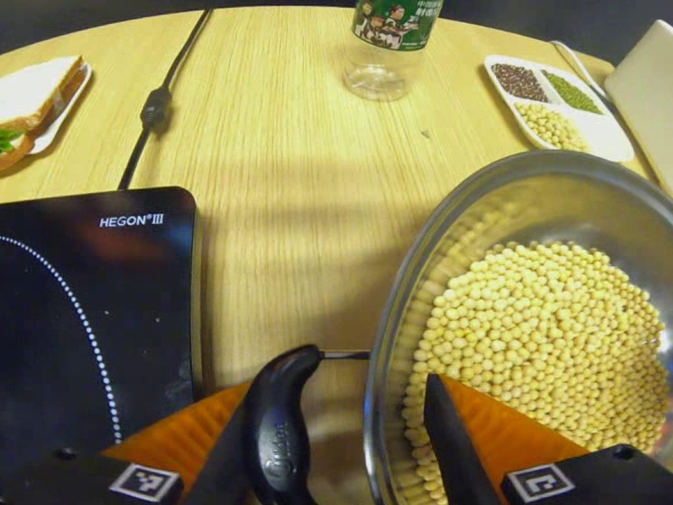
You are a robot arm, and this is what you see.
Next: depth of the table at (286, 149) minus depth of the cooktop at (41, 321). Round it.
0.12 m
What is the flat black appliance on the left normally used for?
It is normally used for heating pots and pans to cook food.
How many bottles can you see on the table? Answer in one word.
One
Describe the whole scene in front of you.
A light wooden table holds a black cooktop on the left and a large metal bowl of yellowish beans on the right, with my orange and black gripper fingers in the foreground. Further back are a sandwich on a white dish, a clear bottle with a green label, and a white divided tray holding different beans. A black cable runs across the table behind the cooktop.
